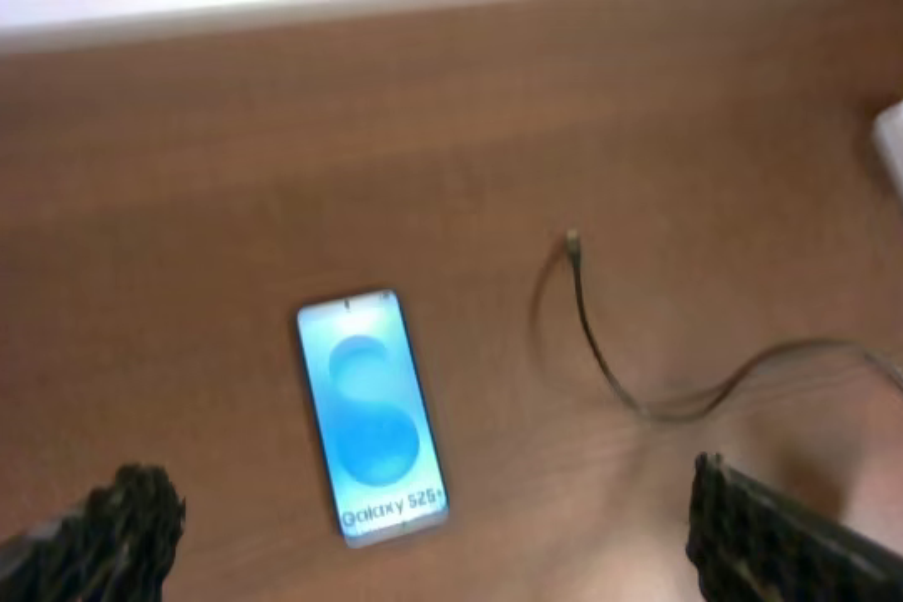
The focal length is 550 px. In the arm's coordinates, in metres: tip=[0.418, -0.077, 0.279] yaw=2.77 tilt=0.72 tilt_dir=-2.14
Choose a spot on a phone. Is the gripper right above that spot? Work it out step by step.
Phone: at (382, 462)
Going straight down, the gripper lands at: (363, 451)
Offset right in the image ≈ 0.012 m
Offset up in the image ≈ -0.007 m
Image right, in the arm's axes = (cos(yaw), sin(yaw)) = (cos(2.77), sin(2.77)) = (-0.932, 0.363)
Image up, in the arm's axes = (-sin(yaw), cos(yaw)) = (-0.363, -0.932)
Move = offset right * image right + offset up * image up = 0.012 * (-0.932, 0.363) + (-0.007) * (-0.363, -0.932) = (-0.009, 0.011) m
New position = tip + move = (0.418, -0.077) + (-0.009, 0.011) = (0.409, -0.066) m
Distance to move = sqrt((-0.009)^2 + 0.011^2) = 0.014 m
Lined up (within 0.02 m)? 0.014 < 0.02, so yes
